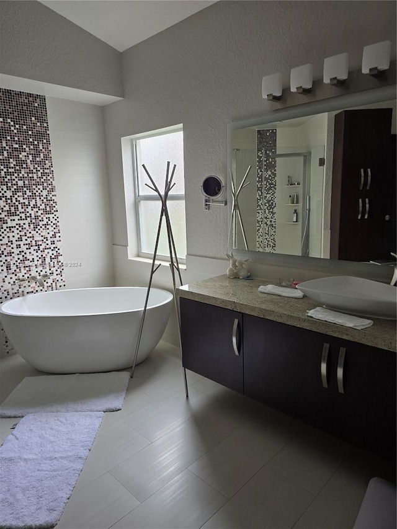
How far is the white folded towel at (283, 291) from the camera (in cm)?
226.2
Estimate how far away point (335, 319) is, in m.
1.766
